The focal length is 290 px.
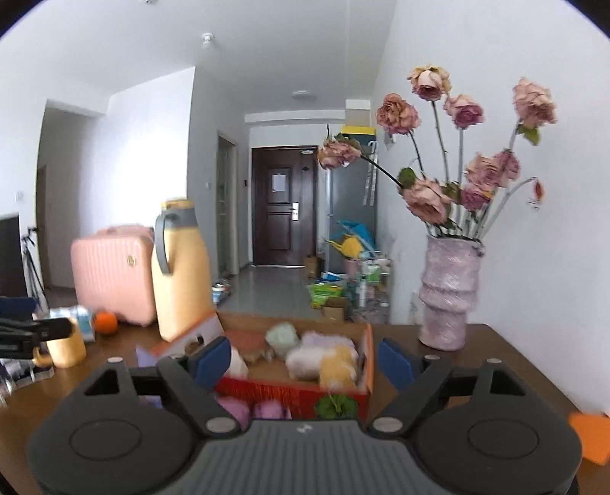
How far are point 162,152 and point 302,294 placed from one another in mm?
2356

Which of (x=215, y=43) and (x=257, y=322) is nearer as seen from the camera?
(x=257, y=322)

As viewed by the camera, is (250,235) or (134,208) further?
(250,235)

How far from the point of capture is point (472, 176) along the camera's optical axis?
15.58 inches

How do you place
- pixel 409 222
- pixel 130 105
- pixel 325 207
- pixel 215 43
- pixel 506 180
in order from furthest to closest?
1. pixel 325 207
2. pixel 130 105
3. pixel 215 43
4. pixel 409 222
5. pixel 506 180

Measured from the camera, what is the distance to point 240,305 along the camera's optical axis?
3.122m

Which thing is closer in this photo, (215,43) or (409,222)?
(409,222)

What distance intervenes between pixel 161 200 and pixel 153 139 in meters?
0.728

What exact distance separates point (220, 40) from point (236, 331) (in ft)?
9.050

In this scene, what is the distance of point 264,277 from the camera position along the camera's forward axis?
168.67 inches

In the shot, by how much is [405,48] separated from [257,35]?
142.6cm

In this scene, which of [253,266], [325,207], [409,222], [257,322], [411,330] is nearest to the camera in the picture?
[257,322]

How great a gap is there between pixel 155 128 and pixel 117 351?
2980 mm

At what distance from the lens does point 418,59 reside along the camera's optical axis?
1.127 meters

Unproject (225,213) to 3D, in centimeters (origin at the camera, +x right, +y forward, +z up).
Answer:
(-121.4, 410.7, 91.3)

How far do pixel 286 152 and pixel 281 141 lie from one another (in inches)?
9.05

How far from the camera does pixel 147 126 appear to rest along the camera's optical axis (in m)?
2.538

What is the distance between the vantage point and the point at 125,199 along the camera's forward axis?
107.91 inches

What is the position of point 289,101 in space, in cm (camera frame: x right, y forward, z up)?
(-24.0, 368.7, 258.4)

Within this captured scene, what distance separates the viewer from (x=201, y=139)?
285.9 centimetres

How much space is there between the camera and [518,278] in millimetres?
544

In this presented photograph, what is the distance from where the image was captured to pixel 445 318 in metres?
0.538

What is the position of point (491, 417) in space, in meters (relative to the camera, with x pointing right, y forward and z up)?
(0.047, 0.054, -0.037)
